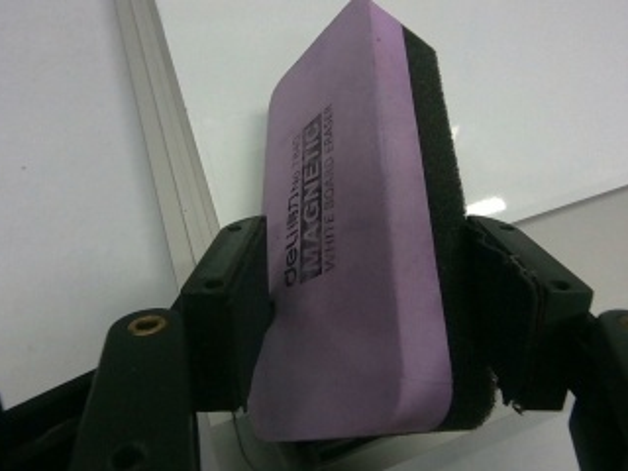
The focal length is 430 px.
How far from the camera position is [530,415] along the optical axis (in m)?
0.12

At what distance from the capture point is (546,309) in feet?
0.22

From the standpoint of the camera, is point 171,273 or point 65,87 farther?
point 65,87

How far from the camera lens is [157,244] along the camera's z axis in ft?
0.49

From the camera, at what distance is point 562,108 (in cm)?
17.6

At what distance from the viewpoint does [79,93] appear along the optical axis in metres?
0.18

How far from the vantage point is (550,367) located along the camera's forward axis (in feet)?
0.23

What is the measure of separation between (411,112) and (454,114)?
8.7 cm

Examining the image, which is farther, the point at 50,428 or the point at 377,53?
the point at 377,53

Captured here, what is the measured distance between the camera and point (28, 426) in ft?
0.21

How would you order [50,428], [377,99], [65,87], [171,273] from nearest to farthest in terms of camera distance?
[50,428] < [377,99] < [171,273] < [65,87]

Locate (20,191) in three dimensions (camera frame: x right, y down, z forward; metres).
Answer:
(-0.107, -0.016, 0.157)

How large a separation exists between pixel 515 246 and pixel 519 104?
12.1cm

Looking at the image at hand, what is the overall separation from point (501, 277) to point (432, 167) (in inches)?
1.13

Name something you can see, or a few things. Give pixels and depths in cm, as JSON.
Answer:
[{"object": "purple whiteboard eraser", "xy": [356, 236], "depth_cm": 8.9}]

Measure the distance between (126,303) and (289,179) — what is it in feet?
0.22

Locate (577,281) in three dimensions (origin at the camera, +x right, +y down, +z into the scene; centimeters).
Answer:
(4.5, 0.8, 7.1)

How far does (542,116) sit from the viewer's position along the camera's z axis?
17.4cm
